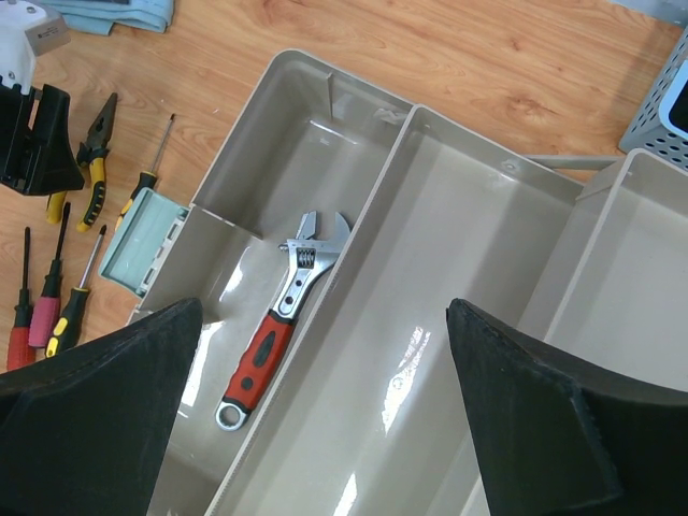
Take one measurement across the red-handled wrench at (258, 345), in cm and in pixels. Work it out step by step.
True size ≈ 21.7 cm
Edge pixels: (217, 421), (316, 240)
Size in pixels = √((316 - 217)² + (421 - 240)²) = 206 px
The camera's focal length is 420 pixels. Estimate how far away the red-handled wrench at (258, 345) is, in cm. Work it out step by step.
Distance from the camera = focal length × true size / size in pixels = 420 × 21.7 / 206 = 44.2 cm
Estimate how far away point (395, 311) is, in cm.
32.6
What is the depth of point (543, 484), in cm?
8.1
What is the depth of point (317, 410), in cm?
32.3
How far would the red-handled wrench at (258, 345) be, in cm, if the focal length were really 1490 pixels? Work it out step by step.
Distance from the camera = focal length × true size / size in pixels = 1490 × 21.7 / 206 = 157.0 cm
